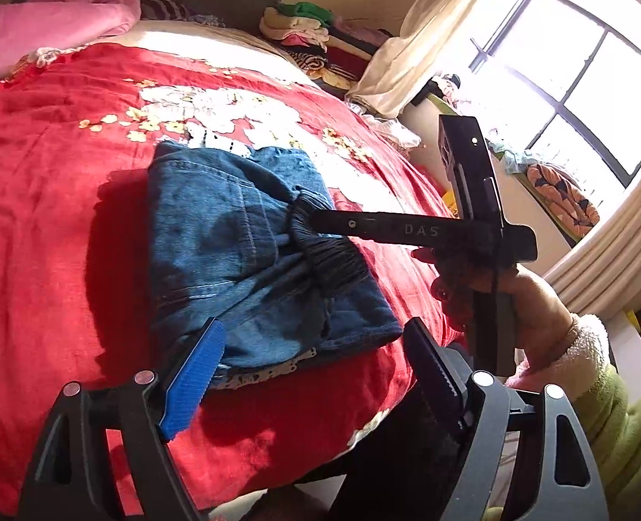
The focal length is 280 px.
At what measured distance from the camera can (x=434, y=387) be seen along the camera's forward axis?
3.14 inches

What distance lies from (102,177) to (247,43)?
1.305 meters

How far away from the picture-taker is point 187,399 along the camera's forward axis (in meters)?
0.072

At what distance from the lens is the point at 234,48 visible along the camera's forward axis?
77.1 cm

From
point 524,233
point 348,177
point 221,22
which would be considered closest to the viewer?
point 524,233

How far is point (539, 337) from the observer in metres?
0.167

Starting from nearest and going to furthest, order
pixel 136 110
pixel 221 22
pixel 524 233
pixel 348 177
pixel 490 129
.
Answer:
pixel 524 233 < pixel 136 110 < pixel 348 177 < pixel 221 22 < pixel 490 129

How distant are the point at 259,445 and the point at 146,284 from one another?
5.01 inches

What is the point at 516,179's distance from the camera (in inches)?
50.62

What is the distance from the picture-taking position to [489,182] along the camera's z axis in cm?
15.9

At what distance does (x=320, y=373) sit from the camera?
0.627 feet

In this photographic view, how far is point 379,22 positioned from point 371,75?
0.691 m

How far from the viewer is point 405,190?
1.551 feet

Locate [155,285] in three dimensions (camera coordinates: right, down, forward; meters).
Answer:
(-0.089, 0.014, 0.131)

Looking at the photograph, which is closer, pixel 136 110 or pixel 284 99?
pixel 136 110

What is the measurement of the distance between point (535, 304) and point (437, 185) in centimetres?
167.8

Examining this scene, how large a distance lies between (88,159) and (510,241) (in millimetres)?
356

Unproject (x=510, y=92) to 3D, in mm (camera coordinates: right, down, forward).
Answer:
(1697, -1453, 1679)

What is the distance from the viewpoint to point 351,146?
48.3 centimetres

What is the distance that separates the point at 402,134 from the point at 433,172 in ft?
1.258

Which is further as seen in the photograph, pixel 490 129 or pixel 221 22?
pixel 490 129

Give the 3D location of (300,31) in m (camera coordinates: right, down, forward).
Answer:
(-0.110, -1.416, 1.286)

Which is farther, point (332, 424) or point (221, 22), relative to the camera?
point (221, 22)
